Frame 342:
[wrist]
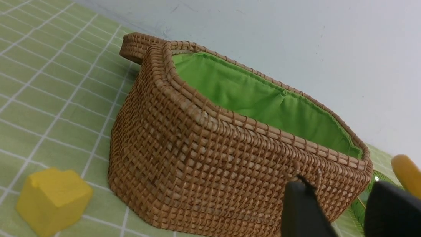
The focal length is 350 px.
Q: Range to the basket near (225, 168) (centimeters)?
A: 29.2
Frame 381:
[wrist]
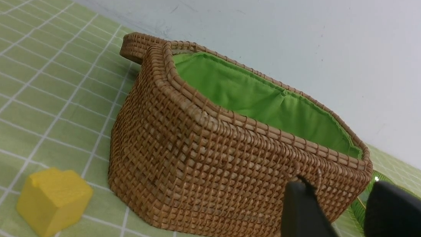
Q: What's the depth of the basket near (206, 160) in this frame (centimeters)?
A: 28.2
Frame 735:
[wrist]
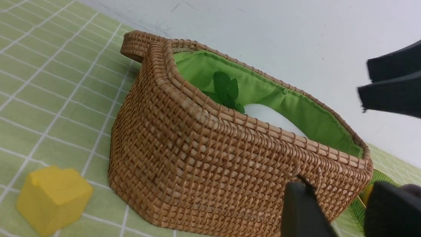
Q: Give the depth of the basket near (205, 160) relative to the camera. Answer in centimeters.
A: 28.3
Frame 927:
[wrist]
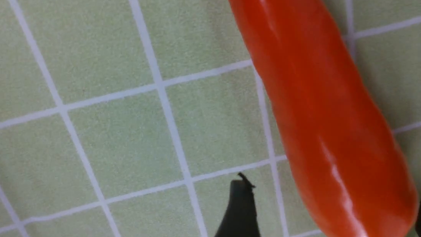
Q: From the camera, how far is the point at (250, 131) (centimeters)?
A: 15.1
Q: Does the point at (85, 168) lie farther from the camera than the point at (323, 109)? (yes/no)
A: yes
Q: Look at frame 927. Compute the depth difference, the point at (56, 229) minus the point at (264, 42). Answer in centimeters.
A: 3.8
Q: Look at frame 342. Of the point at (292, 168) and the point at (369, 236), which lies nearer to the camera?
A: point at (369, 236)
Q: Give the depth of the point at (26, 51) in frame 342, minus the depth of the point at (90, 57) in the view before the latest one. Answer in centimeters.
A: -6.7
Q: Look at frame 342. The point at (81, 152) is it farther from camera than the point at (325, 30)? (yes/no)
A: no
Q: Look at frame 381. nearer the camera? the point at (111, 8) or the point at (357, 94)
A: point at (111, 8)
